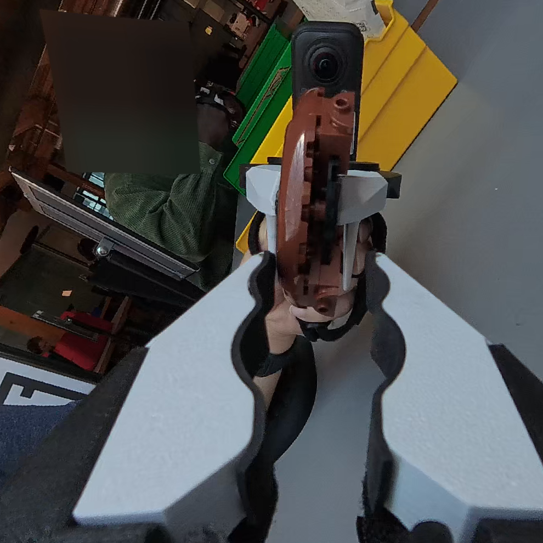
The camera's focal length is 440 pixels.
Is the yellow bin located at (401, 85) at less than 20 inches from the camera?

Yes.

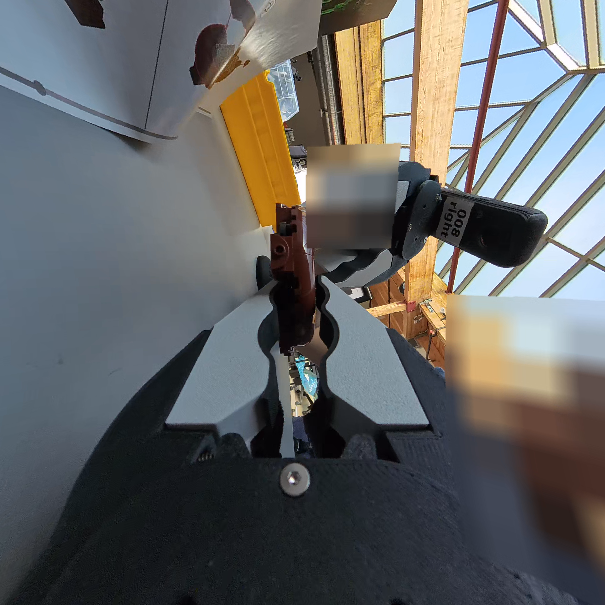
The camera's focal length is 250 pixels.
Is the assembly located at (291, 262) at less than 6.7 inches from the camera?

Yes.

